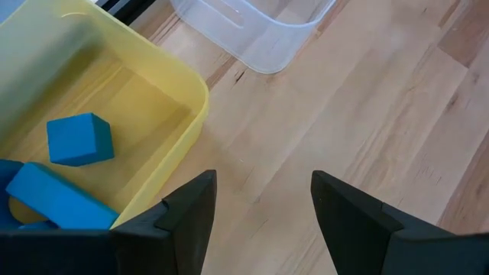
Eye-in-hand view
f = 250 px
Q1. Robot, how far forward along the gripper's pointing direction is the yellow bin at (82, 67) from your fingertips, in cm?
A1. 11.2

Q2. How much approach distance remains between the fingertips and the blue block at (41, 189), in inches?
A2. 2.0

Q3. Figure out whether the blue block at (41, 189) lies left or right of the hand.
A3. left

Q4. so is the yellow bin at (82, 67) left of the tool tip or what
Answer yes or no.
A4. yes

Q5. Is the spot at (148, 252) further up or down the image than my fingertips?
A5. down

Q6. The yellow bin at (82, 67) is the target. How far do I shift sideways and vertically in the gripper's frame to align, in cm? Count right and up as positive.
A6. -14.5, 4.2

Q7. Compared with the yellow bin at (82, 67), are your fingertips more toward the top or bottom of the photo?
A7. bottom

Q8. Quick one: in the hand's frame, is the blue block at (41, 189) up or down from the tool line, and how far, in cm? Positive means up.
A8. -3.5

